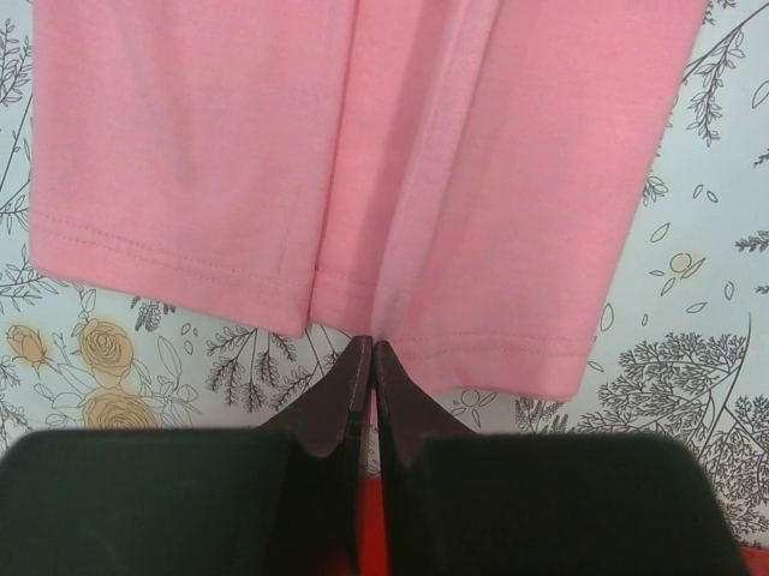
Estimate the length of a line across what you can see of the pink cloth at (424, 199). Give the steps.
Actual size ≈ 22.2 cm
Endpoints: (33, 199), (637, 199)
Size in pixels = 637 - 33 = 604 px
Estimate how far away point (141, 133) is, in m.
0.172
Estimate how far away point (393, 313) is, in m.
0.161
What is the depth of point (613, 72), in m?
0.149
